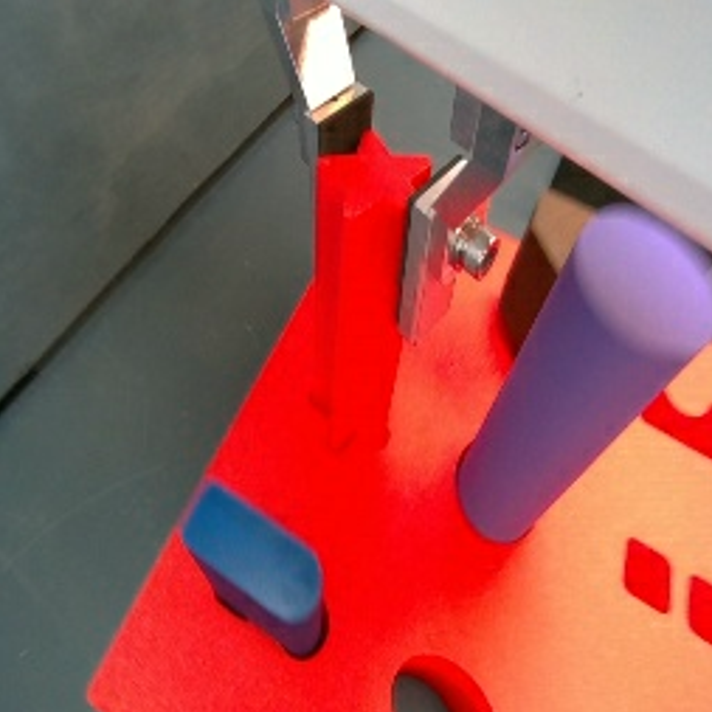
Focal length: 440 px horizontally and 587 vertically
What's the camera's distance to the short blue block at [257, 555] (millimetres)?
116 mm.

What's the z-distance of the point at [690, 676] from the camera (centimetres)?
16 cm.

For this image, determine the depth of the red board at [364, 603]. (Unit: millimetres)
155 mm.

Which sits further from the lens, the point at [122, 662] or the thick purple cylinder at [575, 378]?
The point at [122, 662].

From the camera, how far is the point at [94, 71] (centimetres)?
26 cm.

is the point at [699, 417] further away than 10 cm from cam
Yes.

